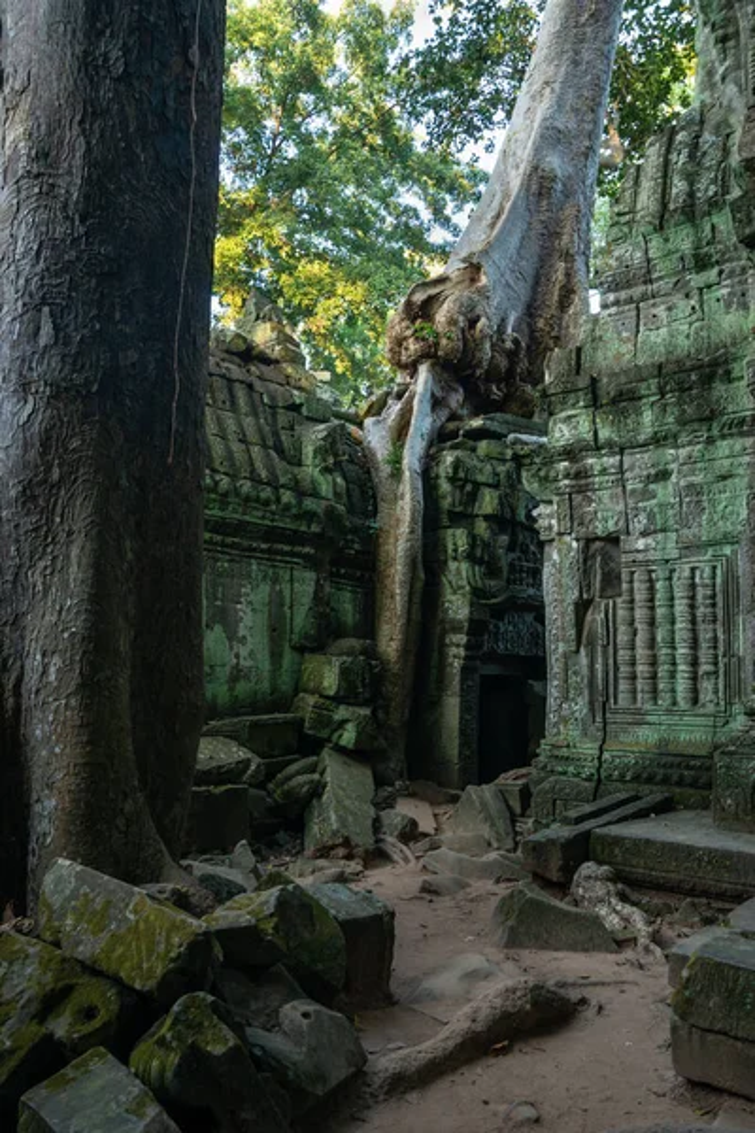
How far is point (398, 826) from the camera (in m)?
5.97
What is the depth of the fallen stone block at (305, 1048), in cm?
228.5
